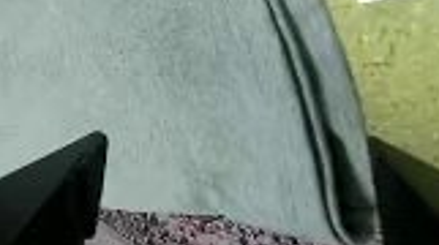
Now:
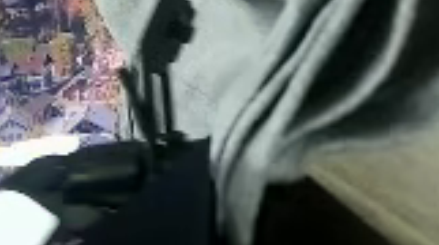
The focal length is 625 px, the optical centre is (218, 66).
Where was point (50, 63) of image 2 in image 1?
out of view
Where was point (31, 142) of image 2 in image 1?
out of view
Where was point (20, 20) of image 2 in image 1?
out of view
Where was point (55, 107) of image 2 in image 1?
out of view
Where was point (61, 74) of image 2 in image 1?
out of view
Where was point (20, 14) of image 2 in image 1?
out of view
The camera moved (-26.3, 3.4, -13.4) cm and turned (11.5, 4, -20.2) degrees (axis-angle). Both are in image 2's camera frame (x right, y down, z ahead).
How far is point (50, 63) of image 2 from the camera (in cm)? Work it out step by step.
Match in image 1: out of view, so can't triangulate
Depth ≈ 71.2 cm
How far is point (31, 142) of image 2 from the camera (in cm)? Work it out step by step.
Match in image 1: out of view, so can't triangulate
Depth ≈ 74.9 cm
